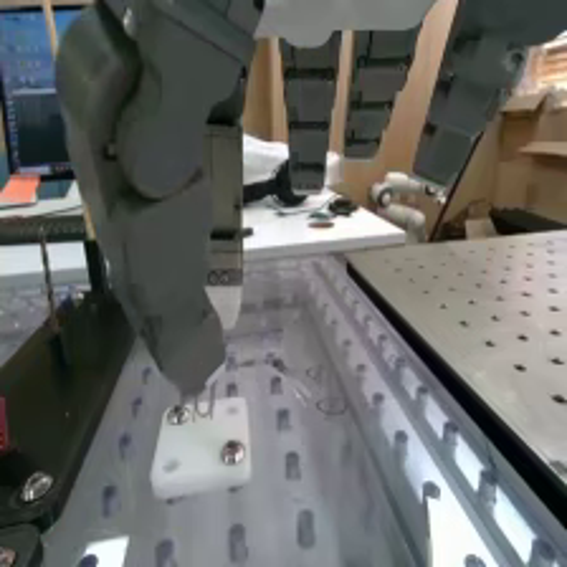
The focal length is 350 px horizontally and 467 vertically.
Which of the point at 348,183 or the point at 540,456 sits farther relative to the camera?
the point at 348,183

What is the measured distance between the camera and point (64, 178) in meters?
0.92

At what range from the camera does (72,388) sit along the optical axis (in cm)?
18.0

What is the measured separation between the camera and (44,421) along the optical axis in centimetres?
16.0

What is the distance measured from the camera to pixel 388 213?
2.56 m

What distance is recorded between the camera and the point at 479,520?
12.4 cm

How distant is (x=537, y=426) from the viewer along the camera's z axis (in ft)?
0.52

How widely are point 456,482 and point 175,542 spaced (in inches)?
4.24

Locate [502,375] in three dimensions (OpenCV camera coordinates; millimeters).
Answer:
(119, 39, 191)

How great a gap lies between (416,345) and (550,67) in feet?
11.32

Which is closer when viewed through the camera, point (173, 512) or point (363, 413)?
point (173, 512)

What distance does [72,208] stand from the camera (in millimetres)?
1031

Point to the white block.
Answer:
[191, 474]

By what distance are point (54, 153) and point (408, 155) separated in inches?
96.38

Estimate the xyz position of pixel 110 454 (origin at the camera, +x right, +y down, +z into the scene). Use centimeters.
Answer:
(-7.8, 5.7, 15.3)

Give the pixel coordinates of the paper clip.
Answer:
(203,401)

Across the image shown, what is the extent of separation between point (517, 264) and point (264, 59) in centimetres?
247.0

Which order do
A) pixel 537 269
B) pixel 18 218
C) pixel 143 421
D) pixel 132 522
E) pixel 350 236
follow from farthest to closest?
pixel 18 218
pixel 350 236
pixel 537 269
pixel 143 421
pixel 132 522

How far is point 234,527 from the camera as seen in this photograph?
12.4 centimetres
